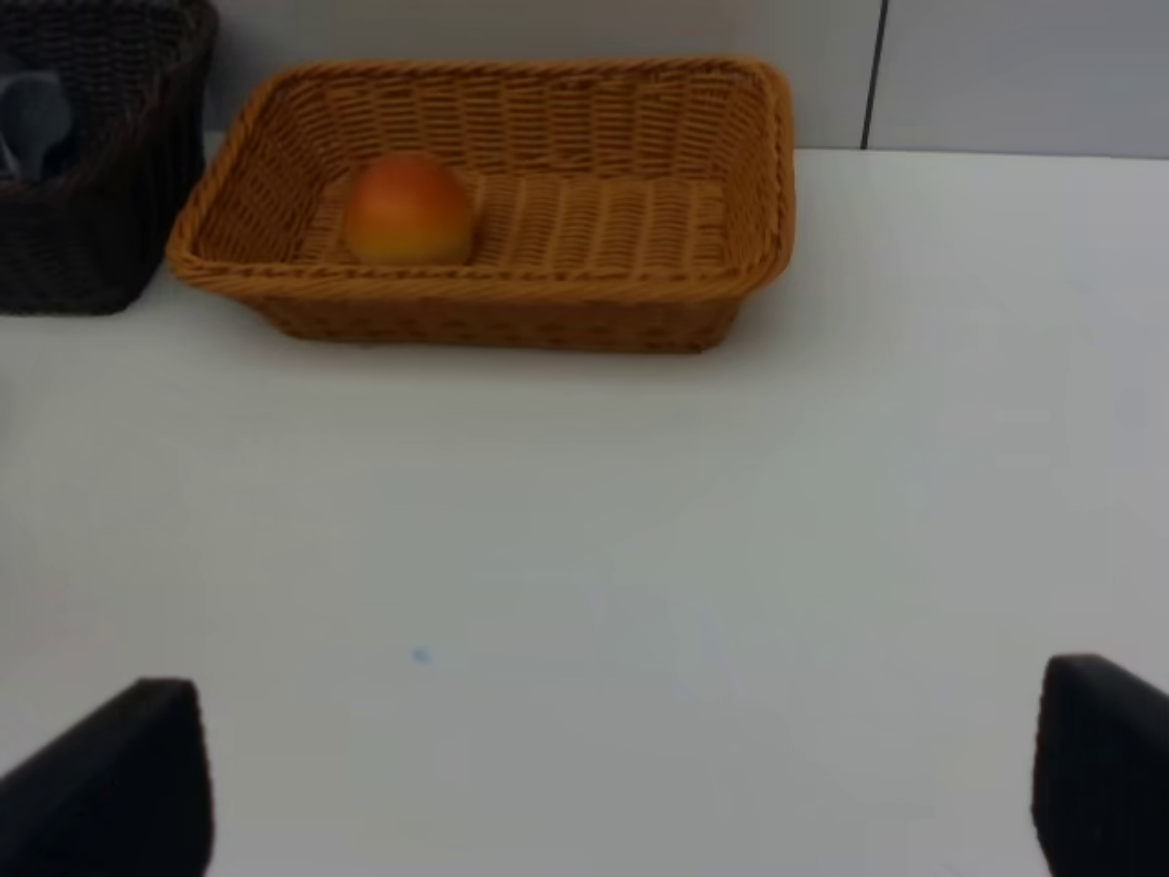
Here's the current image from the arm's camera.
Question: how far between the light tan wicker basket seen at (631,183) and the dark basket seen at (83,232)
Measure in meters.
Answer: Between the light tan wicker basket seen at (631,183) and the dark basket seen at (83,232), the distance is 0.297 meters.

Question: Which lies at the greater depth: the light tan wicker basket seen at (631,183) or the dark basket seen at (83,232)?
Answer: Looking at the light tan wicker basket seen at (631,183) and the dark basket seen at (83,232), the one further back is the light tan wicker basket.

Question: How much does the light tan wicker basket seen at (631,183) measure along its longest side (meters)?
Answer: Measured along its longest side, the light tan wicker basket seen at (631,183) is about 0.300 meters.

